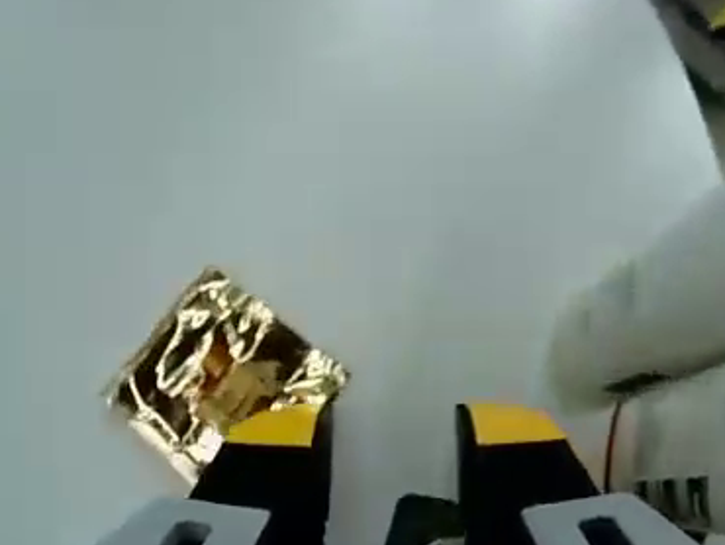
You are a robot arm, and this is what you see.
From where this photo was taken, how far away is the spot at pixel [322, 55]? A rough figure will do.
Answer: Approximately 8 inches
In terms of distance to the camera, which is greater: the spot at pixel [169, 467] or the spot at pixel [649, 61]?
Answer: The spot at pixel [649, 61]
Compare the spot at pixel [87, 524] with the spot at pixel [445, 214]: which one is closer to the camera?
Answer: The spot at pixel [87, 524]
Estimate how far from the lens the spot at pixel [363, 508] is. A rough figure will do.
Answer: Approximately 5 inches
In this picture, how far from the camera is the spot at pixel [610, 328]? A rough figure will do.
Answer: Approximately 5 inches
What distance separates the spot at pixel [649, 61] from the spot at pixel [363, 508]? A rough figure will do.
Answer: Approximately 15 inches
